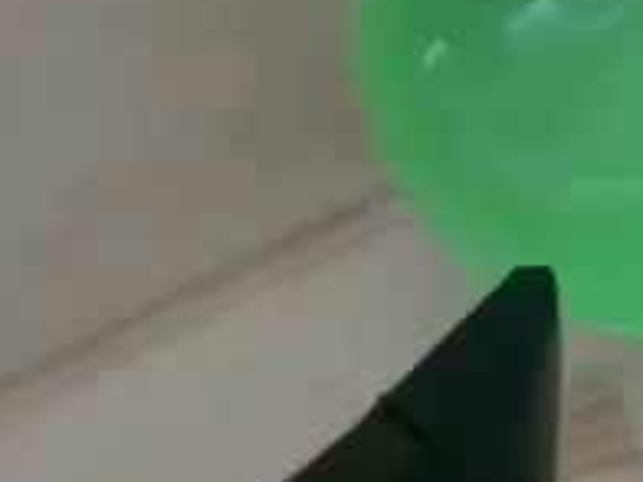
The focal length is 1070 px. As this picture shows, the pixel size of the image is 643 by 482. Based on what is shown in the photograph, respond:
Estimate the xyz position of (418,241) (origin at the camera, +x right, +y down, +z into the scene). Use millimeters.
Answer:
(21, 0, 226)

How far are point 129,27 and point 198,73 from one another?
0.015 meters

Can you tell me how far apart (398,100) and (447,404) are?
141 millimetres

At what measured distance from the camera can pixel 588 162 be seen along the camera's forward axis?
223 millimetres

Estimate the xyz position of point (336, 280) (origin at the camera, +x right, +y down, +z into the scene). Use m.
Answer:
(0.004, 0.008, 0.226)

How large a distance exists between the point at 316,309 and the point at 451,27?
65 mm

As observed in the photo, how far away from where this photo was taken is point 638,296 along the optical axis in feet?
0.660

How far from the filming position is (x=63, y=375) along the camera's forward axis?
0.225 meters

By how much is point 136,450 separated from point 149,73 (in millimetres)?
77

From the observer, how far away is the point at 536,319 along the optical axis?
0.092 metres

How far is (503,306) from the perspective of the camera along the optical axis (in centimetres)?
9.7

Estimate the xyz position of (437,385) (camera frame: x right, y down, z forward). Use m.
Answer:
(0.009, 0.011, 0.080)

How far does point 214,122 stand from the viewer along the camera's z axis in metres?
0.214

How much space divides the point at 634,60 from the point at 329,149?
6.7cm

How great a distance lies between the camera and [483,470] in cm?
6.7

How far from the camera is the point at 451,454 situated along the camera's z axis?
0.069m

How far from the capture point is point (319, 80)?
0.702ft
